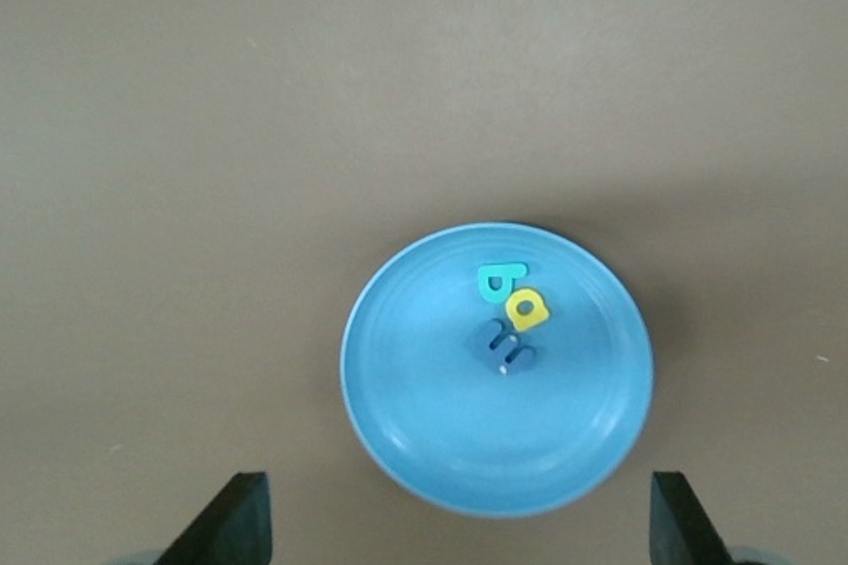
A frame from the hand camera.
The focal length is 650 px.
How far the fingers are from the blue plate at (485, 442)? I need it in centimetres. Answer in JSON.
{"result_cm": 28.0}
